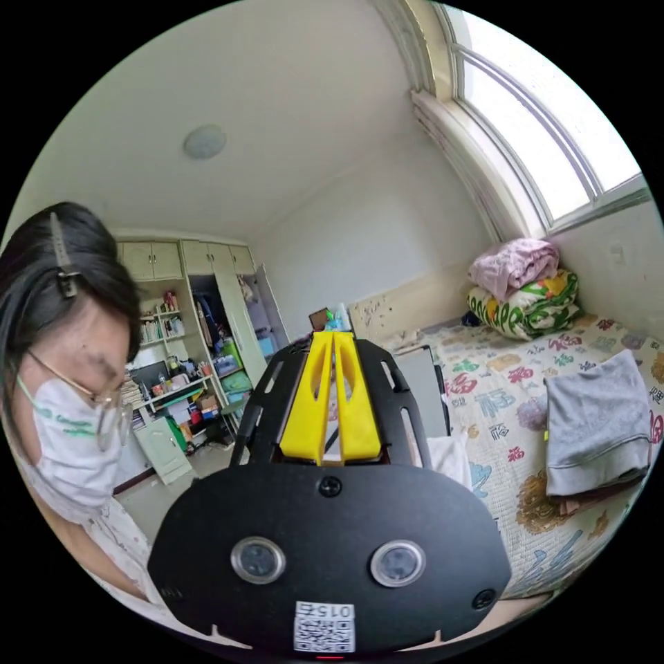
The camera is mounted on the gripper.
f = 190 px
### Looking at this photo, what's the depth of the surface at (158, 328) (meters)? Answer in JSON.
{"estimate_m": 2.47}

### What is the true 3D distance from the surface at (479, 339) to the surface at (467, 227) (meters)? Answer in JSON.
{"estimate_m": 1.90}

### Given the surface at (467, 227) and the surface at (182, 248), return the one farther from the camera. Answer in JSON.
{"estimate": "surface at (182, 248)"}

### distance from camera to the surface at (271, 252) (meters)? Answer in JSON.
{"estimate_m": 3.78}

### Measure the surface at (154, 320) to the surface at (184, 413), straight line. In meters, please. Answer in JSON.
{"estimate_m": 1.59}

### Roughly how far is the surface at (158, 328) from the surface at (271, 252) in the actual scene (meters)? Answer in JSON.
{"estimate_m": 2.65}

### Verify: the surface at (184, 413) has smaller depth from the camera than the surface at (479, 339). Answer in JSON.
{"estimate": false}

